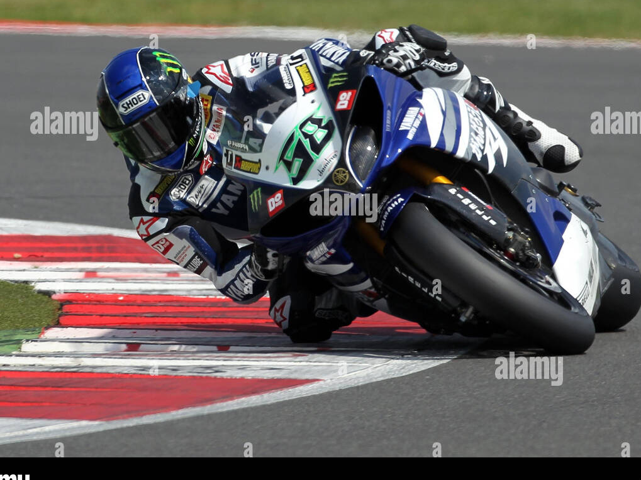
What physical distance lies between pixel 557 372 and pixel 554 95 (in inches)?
615

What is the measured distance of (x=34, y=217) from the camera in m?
17.4

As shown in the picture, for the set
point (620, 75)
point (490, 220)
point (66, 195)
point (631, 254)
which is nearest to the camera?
point (490, 220)

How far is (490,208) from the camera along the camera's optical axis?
9822mm

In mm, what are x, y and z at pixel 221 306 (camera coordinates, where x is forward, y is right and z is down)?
(13366, -544, 367)

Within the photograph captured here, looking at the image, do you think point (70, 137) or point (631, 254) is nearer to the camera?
point (631, 254)

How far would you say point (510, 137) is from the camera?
1154cm

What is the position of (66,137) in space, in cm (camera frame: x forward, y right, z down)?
(2297, -239, -96)

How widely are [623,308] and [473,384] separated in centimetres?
197

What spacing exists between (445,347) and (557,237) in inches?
35.2

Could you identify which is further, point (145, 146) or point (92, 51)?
point (92, 51)

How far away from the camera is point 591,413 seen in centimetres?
883

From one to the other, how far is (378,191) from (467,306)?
2.16 ft

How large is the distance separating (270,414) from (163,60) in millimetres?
2193

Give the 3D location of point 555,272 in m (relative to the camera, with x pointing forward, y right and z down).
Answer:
(10.26, 0.99, 0.14)

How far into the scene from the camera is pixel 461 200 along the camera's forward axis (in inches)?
383

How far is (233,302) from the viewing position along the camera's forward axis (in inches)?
531

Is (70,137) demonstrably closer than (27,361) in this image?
No

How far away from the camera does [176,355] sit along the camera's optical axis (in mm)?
11148

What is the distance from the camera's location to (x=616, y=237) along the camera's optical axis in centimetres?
1648

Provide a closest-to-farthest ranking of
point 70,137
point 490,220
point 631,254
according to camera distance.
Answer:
point 490,220 → point 631,254 → point 70,137

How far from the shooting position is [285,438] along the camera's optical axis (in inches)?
333

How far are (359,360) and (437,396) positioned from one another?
1.38 meters
